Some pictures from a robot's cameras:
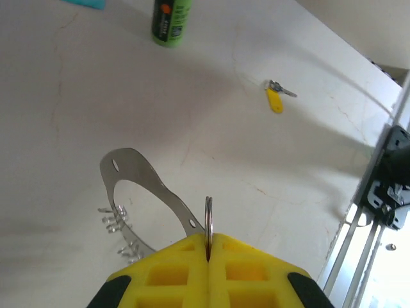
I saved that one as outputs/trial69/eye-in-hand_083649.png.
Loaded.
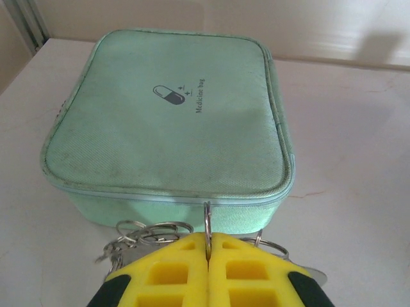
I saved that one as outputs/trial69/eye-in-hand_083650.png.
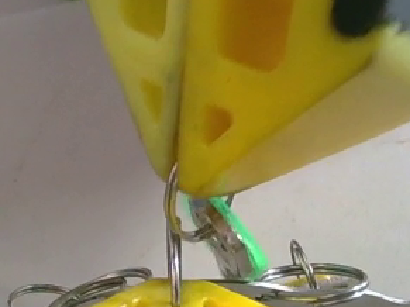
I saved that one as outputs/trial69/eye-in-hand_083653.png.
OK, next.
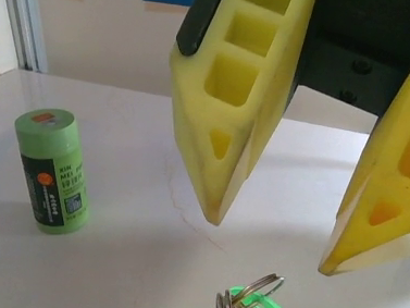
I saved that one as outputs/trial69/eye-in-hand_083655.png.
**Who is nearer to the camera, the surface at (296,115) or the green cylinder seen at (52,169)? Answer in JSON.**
{"estimate": "green cylinder seen at (52,169)"}

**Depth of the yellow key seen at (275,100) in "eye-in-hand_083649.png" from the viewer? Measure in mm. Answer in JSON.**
{"estimate_mm": 407}

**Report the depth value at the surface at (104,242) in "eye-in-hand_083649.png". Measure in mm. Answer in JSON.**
{"estimate_mm": 255}

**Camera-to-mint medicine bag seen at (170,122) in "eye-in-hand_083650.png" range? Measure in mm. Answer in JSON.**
{"estimate_mm": 248}

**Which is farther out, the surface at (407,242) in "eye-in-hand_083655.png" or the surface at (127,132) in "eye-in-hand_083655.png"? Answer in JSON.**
{"estimate": "surface at (127,132) in \"eye-in-hand_083655.png\""}

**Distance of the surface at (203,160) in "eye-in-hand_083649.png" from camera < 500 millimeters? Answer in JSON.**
{"estimate": true}

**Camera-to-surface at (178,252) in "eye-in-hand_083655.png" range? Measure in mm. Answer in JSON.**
{"estimate_mm": 388}

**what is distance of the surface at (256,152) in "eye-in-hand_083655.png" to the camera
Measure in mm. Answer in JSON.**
{"estimate_mm": 110}

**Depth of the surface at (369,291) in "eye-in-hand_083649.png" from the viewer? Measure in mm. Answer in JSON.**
{"estimate_mm": 318}

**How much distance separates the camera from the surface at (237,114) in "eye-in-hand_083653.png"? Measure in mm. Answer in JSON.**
{"estimate_mm": 70}

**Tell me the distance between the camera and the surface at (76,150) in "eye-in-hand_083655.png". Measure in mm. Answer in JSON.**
{"estimate_mm": 379}

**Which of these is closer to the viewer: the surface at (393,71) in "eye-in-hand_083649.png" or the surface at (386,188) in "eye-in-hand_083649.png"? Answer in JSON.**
{"estimate": "surface at (386,188) in \"eye-in-hand_083649.png\""}

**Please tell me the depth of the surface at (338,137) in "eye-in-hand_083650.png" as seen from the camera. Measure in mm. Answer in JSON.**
{"estimate_mm": 369}

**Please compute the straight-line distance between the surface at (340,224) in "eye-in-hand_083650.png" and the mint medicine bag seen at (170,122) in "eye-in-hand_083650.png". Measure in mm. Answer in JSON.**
{"estimate_mm": 225}

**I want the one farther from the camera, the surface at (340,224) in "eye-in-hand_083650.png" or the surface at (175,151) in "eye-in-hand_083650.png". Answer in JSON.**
{"estimate": "surface at (340,224) in \"eye-in-hand_083650.png\""}

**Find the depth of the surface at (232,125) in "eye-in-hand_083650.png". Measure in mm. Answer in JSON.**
{"estimate_mm": 251}

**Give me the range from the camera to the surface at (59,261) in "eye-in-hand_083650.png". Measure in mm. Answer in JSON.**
{"estimate_mm": 246}

